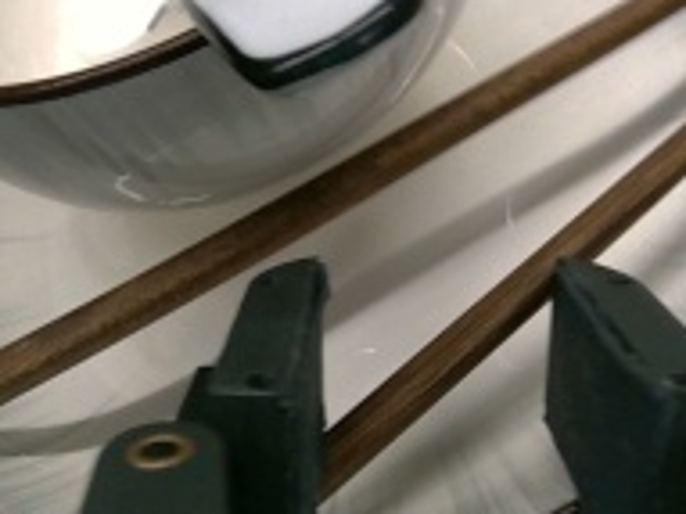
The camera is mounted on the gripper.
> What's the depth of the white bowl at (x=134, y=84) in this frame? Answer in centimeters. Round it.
10 cm
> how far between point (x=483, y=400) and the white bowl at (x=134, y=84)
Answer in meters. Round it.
0.07 m
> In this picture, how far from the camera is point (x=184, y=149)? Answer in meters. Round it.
0.11 m
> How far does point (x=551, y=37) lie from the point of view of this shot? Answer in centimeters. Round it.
16 cm
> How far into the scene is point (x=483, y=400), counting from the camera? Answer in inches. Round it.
5 in
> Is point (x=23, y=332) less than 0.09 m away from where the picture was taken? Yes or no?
no
